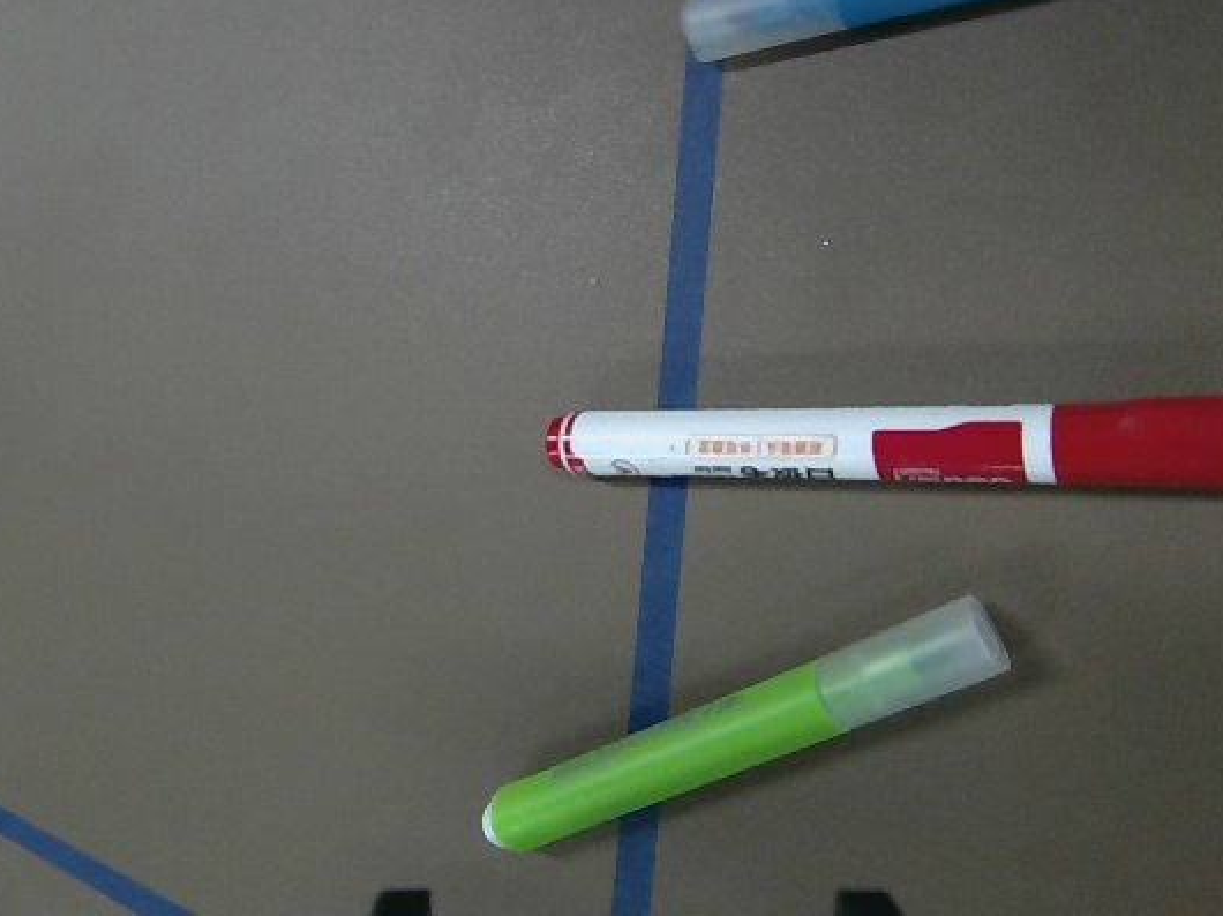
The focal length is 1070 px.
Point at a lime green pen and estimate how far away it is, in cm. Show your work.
Location: (944, 649)
Edge pixels: (726, 697), (754, 765)
Size in the image = sqrt((754 - 726)^2 + (765 - 697)^2) = 74 px
Physical size: about 1.5 cm
Depth = focal length * physical size / size in the image = 1070 * 1.5 / 74 = 21.7 cm
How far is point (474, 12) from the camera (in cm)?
29.9
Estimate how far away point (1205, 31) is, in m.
0.199
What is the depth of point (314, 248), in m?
0.328
